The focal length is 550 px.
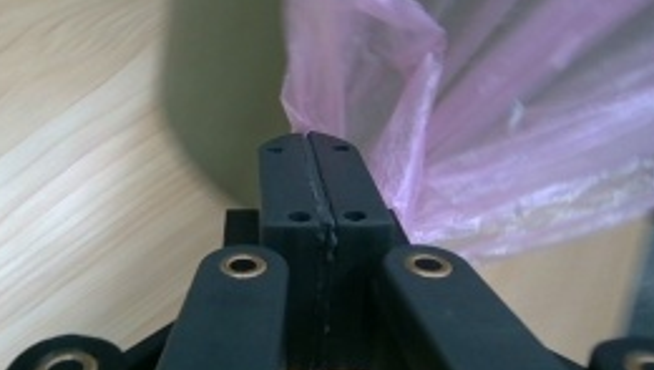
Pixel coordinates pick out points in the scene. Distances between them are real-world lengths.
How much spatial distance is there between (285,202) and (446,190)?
0.073 m

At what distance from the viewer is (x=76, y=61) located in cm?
23.6

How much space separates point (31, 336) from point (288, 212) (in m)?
0.119

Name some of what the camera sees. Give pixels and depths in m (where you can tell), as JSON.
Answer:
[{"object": "bag", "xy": [542, 61]}, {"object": "bin wall", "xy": [222, 33], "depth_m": 0.176}]

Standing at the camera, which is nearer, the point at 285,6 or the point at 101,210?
the point at 285,6

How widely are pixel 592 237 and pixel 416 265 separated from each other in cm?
26.7

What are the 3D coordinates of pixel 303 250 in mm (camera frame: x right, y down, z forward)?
(-4, 10, 84)

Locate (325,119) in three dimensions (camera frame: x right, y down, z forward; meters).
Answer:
(-0.001, -0.017, 0.146)

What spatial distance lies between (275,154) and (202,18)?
0.090 metres

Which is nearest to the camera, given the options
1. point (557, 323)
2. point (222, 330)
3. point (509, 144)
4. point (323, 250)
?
point (222, 330)

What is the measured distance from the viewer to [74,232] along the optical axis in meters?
0.186

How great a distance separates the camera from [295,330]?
0.087m

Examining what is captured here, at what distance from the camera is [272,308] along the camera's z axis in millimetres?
66

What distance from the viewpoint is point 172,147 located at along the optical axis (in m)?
0.229

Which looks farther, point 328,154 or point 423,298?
point 328,154

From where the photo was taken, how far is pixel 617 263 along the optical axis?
308 millimetres

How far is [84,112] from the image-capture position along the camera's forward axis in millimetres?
220

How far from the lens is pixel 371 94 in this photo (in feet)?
0.467
